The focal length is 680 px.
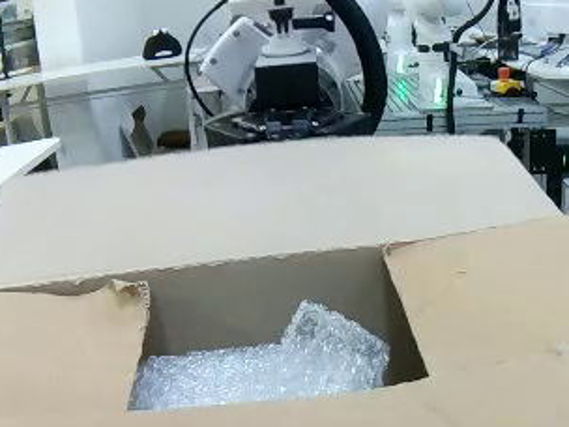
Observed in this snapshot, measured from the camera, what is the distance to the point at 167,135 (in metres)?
4.06

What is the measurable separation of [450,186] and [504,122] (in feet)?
6.00

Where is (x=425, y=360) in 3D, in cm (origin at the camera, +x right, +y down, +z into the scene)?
(5.1, 5.3, 23.7)

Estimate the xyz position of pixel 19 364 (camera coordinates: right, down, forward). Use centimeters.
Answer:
(-10.9, 5.9, 25.8)

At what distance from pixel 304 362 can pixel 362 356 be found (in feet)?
0.08

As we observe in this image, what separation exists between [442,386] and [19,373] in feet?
0.54

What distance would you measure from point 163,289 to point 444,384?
7.00 inches

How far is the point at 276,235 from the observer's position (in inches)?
13.98

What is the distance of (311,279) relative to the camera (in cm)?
34.1

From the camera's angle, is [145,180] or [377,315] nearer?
[377,315]

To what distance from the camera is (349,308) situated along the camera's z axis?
347 mm

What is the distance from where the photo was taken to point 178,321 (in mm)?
344

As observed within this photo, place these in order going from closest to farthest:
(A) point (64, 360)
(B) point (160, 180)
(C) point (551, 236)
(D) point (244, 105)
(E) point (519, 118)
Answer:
1. (A) point (64, 360)
2. (C) point (551, 236)
3. (B) point (160, 180)
4. (D) point (244, 105)
5. (E) point (519, 118)

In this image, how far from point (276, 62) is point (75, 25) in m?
3.15

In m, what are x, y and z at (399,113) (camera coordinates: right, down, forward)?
(0.364, -0.326, 2.144)

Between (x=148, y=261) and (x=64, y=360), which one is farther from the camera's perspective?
(x=148, y=261)

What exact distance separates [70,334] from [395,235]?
6.59 inches

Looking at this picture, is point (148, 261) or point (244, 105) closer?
point (148, 261)

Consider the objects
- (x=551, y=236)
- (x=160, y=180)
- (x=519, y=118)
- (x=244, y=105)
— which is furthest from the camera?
(x=519, y=118)

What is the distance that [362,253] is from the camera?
33.7cm

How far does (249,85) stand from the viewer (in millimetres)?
594

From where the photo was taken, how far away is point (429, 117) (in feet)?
6.89

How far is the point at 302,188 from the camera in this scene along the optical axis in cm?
40.4
